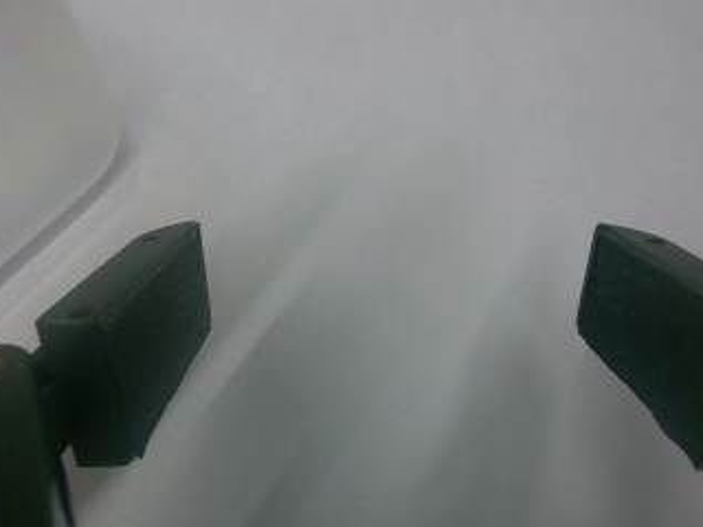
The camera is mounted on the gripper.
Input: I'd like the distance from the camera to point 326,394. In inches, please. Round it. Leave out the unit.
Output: 4
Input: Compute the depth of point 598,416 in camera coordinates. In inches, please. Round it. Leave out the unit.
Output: 4
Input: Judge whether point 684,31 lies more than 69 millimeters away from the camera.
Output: yes
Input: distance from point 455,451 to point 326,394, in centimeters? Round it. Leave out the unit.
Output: 3
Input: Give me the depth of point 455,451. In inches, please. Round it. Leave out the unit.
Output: 4
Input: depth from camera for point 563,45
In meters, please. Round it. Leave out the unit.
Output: 0.17
